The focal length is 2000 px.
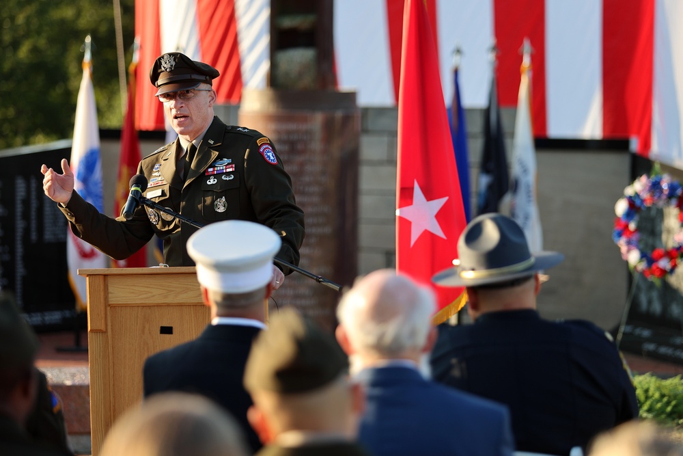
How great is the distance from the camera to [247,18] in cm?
2308

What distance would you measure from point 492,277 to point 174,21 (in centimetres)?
1836

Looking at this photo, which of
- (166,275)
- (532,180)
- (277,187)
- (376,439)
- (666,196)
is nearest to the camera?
(376,439)

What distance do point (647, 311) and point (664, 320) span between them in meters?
0.26

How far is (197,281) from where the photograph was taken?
7.57 m

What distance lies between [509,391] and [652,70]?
1549cm

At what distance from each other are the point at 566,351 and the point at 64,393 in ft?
23.5

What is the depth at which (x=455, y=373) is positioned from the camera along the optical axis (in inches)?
227

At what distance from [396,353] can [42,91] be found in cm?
3860

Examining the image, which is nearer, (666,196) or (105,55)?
(666,196)

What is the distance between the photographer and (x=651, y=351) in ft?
58.6

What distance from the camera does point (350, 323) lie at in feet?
15.3

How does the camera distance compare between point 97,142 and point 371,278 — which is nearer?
point 371,278

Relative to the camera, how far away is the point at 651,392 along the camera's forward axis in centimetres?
1180

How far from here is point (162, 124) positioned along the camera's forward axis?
23937 millimetres

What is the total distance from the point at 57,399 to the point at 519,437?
1.33 m

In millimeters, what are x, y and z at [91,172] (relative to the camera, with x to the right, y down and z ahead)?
(-2344, -518, 18719)

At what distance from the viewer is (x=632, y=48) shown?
21.3 m

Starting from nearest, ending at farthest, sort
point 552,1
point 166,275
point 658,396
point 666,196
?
1. point 166,275
2. point 658,396
3. point 666,196
4. point 552,1

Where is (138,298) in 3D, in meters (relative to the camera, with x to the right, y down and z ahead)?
(-0.77, 0.27, 7.62)

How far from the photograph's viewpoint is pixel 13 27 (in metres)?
41.6

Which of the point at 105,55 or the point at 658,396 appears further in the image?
the point at 105,55

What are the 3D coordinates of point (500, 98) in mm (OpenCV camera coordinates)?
(1751, -1425, 21953)
